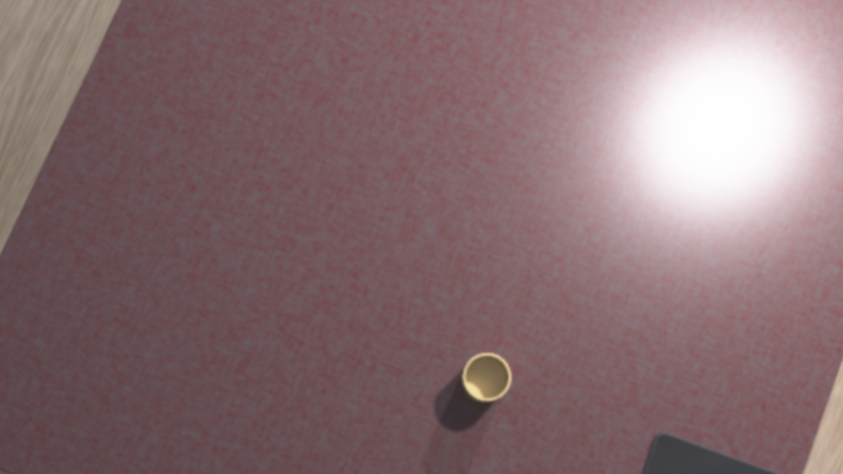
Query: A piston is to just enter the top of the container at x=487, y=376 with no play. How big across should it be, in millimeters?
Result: 45 mm.
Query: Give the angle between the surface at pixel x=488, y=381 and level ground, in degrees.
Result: 0°.
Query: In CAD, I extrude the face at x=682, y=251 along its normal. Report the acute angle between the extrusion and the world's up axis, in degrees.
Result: 0°.
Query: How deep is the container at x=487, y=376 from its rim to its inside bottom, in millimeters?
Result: 39 mm.
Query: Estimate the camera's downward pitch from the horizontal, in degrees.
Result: 79°.
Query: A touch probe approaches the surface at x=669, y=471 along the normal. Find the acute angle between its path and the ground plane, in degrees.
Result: 90°.
